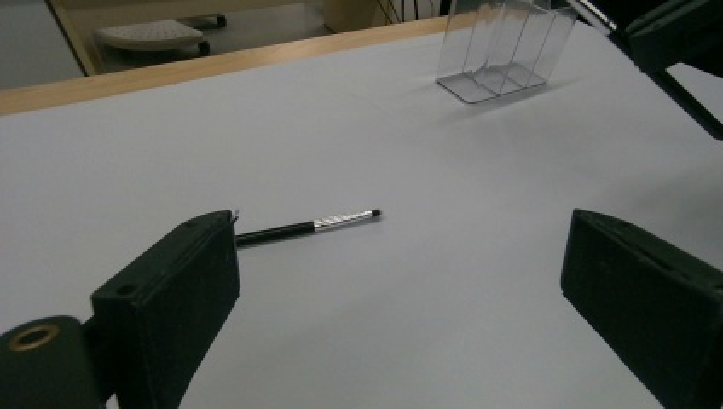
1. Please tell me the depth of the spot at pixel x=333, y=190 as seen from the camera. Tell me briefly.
Estimated at 27.9 cm.
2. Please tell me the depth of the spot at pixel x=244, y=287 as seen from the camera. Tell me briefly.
Estimated at 21.8 cm.
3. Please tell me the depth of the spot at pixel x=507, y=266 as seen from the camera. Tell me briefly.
Estimated at 23.8 cm.
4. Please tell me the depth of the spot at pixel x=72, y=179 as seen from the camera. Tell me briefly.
Estimated at 26.9 cm.
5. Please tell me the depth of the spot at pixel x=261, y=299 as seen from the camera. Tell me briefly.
Estimated at 21.2 cm.
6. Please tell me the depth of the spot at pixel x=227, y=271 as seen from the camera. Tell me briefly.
Estimated at 9.1 cm.
